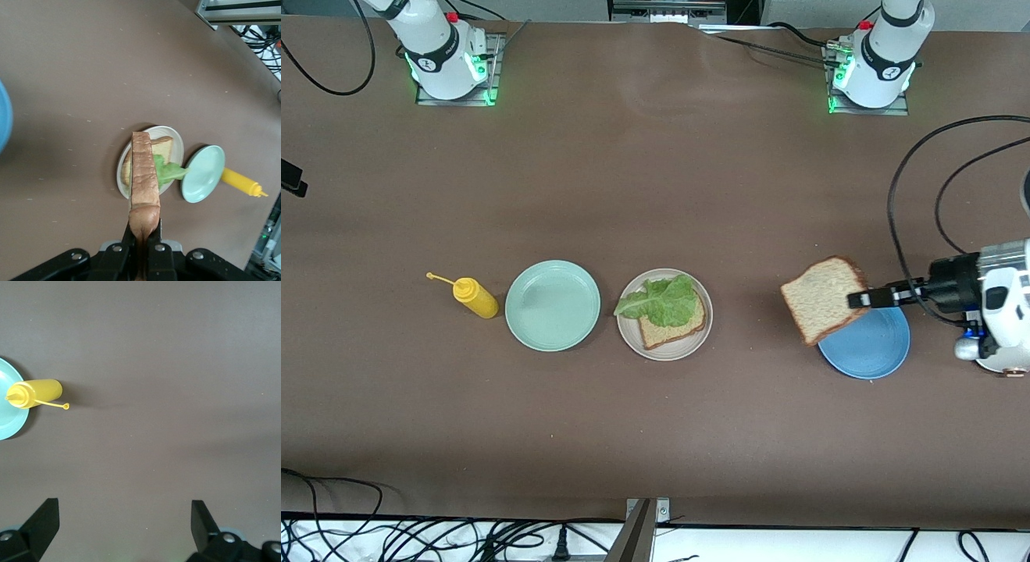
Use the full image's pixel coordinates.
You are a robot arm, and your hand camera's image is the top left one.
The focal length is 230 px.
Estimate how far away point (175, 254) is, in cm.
12.0
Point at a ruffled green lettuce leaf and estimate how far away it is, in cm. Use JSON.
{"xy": [169, 170], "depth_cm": 57.5}
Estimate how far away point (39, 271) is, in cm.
9.8
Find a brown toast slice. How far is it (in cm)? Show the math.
Location: (145, 183)
Edges: (130, 207), (160, 208)
Apparent size = √((160 - 130)² + (208 - 207)²) = 30 px
True size ≈ 1.8 cm
Distance from the camera = focal length · true size / apparent size = 230 · 1.8 / 30 = 13.8 cm
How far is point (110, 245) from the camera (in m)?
0.120
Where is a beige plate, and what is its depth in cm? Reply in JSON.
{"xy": [119, 176], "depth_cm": 50.3}
